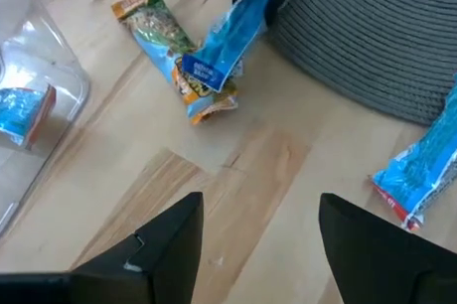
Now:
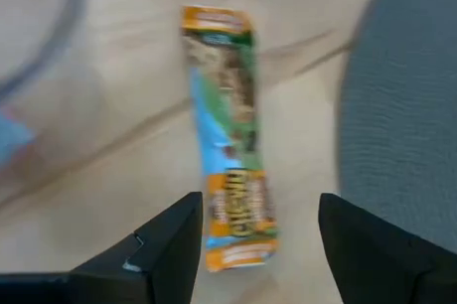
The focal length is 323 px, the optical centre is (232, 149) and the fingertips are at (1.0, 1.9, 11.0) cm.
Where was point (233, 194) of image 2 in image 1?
[185, 72]
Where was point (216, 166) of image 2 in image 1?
[168, 66]
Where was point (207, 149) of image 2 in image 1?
[160, 63]
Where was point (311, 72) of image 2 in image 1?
out of view
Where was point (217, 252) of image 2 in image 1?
[197, 115]
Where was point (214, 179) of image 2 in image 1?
[171, 74]
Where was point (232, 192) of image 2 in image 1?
[183, 72]
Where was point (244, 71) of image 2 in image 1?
[162, 13]
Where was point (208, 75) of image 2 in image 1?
[139, 25]
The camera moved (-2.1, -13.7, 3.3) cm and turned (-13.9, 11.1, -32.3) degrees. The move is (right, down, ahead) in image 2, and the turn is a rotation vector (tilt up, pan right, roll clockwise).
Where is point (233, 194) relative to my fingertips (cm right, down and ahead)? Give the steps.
Match in image 1: (185, 72)
Lens distortion: small
Without the rotation = (185, 72) rotated by (13.9, -11.1, 32.3) degrees = (194, -53)
Parallax in y = -53 − 194 = -247 px
Pixels from centre = -53 − 149 = -202 px
Depth = (focal length × move down − pixels from centre × move ahead) / parallax = (323 × (-13.7) − (-202) × 3.3) / (-247) = (-4425.1 − (-666.6)) / (-247) = -3758.5 / (-247) = 15.2 cm
Right of the camera = (x − centre x) × depth / focal length = (233 − 232) × 15.2 / 323 = 0.0 cm
Down from the camera = (y − centre y) × depth / focal length = (194 − 149) × 15.2 / 323 = 2.1 cm
Offset = (right, down, depth) − fingertips = (0.0, 2.1, 15.2) − (1.0, 1.9, 11.0) = (-1.0, 0.2, 4.2) cm
Between the fingers? no
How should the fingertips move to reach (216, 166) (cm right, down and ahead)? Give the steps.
Match in image 1: (168, 66)
Lens distortion: small
Without the rotation = (168, 66) rotated by (13.9, -11.1, 32.3) degrees = (180, -72)
Parallax in y = -72 − 166 = -238 px
Pixels from centre = -72 − 149 = -221 px
Depth = (focal length × move down − pixels from centre × move ahead) / parallax = (323 × (-13.7) − (-221) × 3.3) / (-238) = (-4425.1 − (-729.3)) / (-238) = -3695.8 / (-238) = 15.5 cm
Right of the camera = (x − centre x) × depth / focal length = (216 − 232) × 15.5 / 323 = -0.8 cm
Down from the camera = (y − centre y) × depth / focal length = (166 − 149) × 15.5 / 323 = 0.8 cm
Offset = (right, down, depth) − fingertips = (-0.8, 0.8, 15.5) − (1.0, 1.9, 11.0) = (-1.8, -1.1, 4.5) cm
Between the fingers? no
